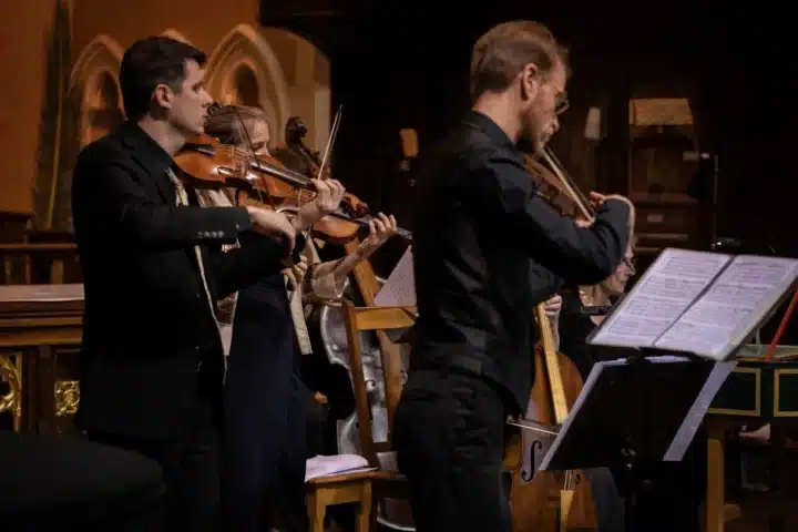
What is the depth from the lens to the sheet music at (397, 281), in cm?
658.7
